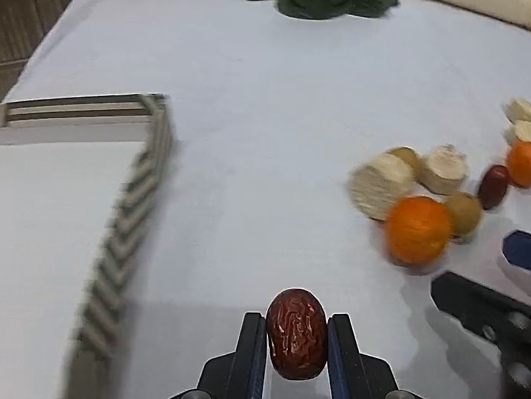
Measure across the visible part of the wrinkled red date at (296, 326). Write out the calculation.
Actual size ~ 2.9 cm
Opposite edges: (291, 288), (304, 380)
Size in pixels = sqrt((304 - 291)**2 + (380 - 288)**2) = 93 px
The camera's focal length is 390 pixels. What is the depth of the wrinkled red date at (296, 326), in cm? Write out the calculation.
Distance from the camera = focal length * actual size / size in pixels = 390 * 2.9 / 93 = 12.2 cm
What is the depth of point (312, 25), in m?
0.346
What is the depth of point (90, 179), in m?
0.216
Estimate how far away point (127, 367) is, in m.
0.157
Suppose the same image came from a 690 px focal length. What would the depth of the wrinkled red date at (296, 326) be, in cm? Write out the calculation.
Distance from the camera = focal length * actual size / size in pixels = 690 * 2.9 / 93 = 21.5 cm
